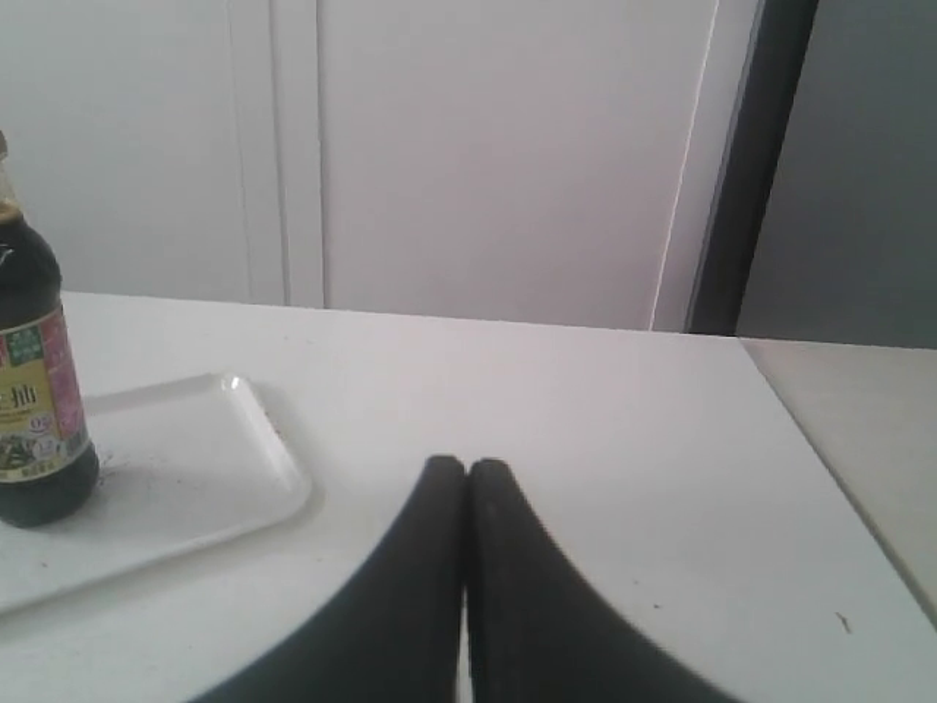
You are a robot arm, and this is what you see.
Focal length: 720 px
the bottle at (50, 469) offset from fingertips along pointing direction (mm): 275
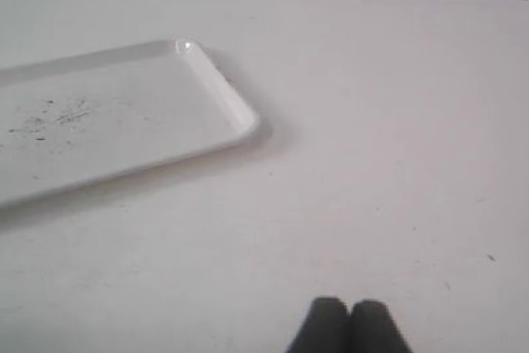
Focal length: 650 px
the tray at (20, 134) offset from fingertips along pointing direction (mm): 359
